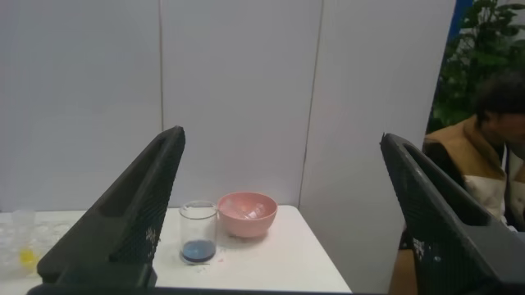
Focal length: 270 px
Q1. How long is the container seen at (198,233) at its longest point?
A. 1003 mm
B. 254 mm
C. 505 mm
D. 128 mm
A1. D.

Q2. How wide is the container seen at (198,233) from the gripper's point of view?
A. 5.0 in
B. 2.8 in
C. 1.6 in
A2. B.

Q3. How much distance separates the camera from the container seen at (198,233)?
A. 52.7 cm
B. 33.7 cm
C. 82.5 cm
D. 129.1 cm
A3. A.

